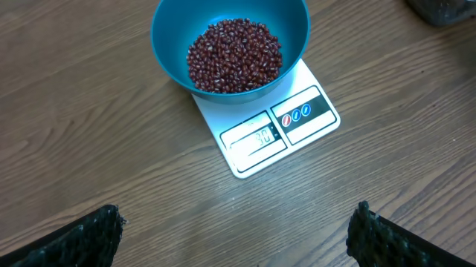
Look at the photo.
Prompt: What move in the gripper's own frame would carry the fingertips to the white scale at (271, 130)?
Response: right: 4.1 centimetres / down: 5.7 centimetres / forward: 20.3 centimetres

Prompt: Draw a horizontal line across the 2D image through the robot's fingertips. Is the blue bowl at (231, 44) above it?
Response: yes

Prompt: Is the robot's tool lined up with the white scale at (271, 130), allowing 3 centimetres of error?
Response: no

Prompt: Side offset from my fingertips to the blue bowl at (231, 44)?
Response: left: 0.9 centimetres

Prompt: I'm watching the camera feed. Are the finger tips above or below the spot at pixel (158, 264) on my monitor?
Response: above

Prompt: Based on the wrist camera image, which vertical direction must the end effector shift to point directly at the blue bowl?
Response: up

